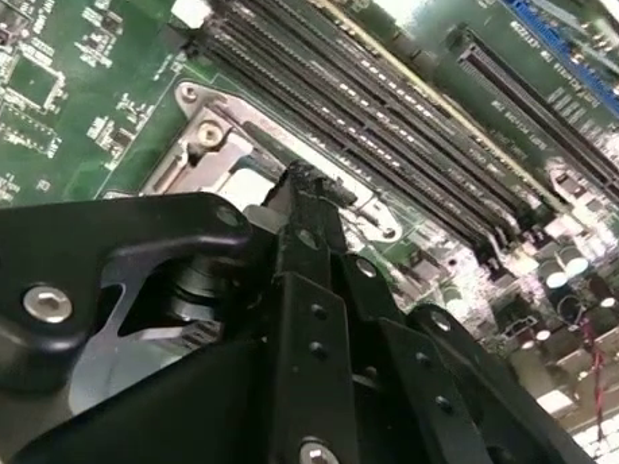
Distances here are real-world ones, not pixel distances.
Distance of the point at (259, 374) relative to the point at (433, 363)?
=> ~3.3 centimeters.
Give me the range from the camera to the point at (225, 360).
=> ~8.1 centimeters.
From this vantage point, how far off is the point at (171, 413)?
=> ~6.7 centimeters.
camera-to-point at (518, 138) minus camera-to-point at (393, 456)?
=> ~11.5 centimeters.
Looking at this photo, what's the depth of the point at (588, 154)?
=> ~18.7 centimeters.
